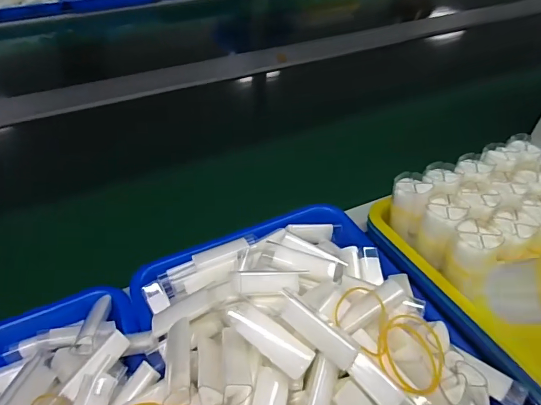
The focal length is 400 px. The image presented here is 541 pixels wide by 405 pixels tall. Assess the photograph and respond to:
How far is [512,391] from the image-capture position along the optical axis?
329 millimetres

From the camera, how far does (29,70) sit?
57.22 inches

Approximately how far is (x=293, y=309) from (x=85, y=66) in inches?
59.59

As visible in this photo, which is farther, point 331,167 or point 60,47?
point 60,47

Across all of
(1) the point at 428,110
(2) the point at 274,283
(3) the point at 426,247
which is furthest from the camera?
(1) the point at 428,110

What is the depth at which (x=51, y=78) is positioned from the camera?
149.1cm

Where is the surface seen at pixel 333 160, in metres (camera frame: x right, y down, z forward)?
(0.124, -0.084, 0.802)

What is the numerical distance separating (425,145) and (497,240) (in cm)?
42.3

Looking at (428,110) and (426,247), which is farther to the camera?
(428,110)

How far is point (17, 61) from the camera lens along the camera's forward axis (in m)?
1.42

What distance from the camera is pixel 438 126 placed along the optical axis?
733 millimetres

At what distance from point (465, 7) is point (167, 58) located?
4.882 feet

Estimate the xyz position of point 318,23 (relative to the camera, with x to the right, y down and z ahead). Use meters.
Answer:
(0.167, -0.634, 1.405)

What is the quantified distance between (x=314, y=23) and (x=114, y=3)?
2.257ft

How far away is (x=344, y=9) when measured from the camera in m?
1.41

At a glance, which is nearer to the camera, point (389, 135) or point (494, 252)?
point (494, 252)

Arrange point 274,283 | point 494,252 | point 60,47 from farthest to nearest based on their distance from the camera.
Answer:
point 60,47
point 494,252
point 274,283

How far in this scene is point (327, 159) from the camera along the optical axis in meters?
0.80

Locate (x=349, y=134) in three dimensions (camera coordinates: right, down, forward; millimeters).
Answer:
(154, -135, 798)

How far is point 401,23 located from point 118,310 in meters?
2.25

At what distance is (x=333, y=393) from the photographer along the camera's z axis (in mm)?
281

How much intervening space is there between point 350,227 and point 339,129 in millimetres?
390

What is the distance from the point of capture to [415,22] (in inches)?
87.69
